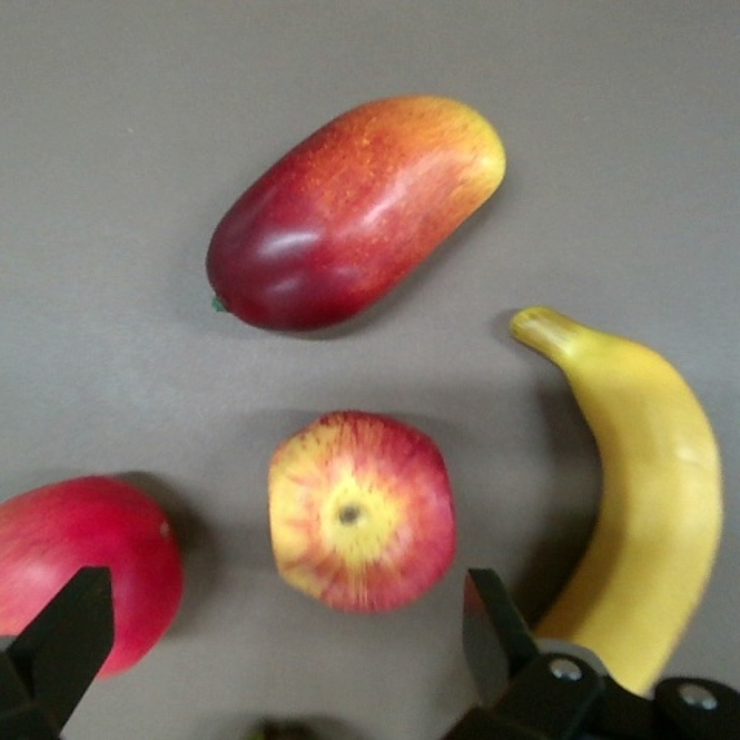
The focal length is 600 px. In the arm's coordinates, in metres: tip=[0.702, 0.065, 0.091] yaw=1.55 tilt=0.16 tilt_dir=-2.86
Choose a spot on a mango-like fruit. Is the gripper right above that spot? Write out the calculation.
Mango-like fruit: at (367, 196)
Going straight down, the gripper lands at: (299, 572)
Offset right in the image ~ 0.025 m
Offset up in the image ~ 0.126 m
Image right, in the arm's axes = (cos(yaw), sin(yaw)) = (cos(1.55), sin(1.55)) = (0.021, 1.000)
Image up, in the arm's axes = (-sin(yaw), cos(yaw)) = (-1.000, 0.021)
Move = offset right * image right + offset up * image up = 0.025 * (0.021, 1.000) + 0.126 * (-1.000, 0.021) = (-0.125, 0.028) m
New position = tip + move = (0.702, 0.065) + (-0.125, 0.028) = (0.577, 0.093) m
Length of the move = sqrt((-0.125)**2 + 0.028**2) = 0.128 m
Lined up (within 0.02 m)? 0.128 >= 0.02, so no
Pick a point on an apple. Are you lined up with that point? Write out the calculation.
Apple: at (363, 535)
Going straight down, the gripper lands at: (299, 572)
Offset right in the image ~ 0.022 m
Offset up in the image ~ 0.012 m
Image right, in the arm's axes = (cos(yaw), sin(yaw)) = (cos(1.55), sin(1.55)) = (0.021, 1.000)
Image up, in the arm's axes = (-sin(yaw), cos(yaw)) = (-1.000, 0.021)
Move = offset right * image right + offset up * image up = 0.022 * (0.021, 1.000) + 0.012 * (-1.000, 0.021) = (-0.012, 0.022) m
New position = tip + move = (0.702, 0.065) + (-0.012, 0.022) = (0.690, 0.087) m
Length of the move = sqrt((-0.012)**2 + 0.022**2) = 0.025 m
Lined up (within 0.02 m)? 0.025 >= 0.02, so no
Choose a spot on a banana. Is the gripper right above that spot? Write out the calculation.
Banana: at (626, 602)
Going straight down, the gripper lands at: (299, 572)
Offset right in the image ~ 0.116 m
Offset up in the image ~ -0.017 m
Image right, in the arm's axes = (cos(yaw), sin(yaw)) = (cos(1.55), sin(1.55)) = (0.021, 1.000)
Image up, in the arm's axes = (-sin(yaw), cos(yaw)) = (-1.000, 0.021)
Move = offset right * image right + offset up * image up = 0.116 * (0.021, 1.000) + (-0.017) * (-1.000, 0.021) = (0.019, 0.116) m
New position = tip + move = (0.702, 0.065) + (0.019, 0.116) = (0.721, 0.181) m
Length of the move = sqrt(0.019**2 + 0.116**2) = 0.118 m
Lined up (within 0.02 m)? 0.118 >= 0.02, so no
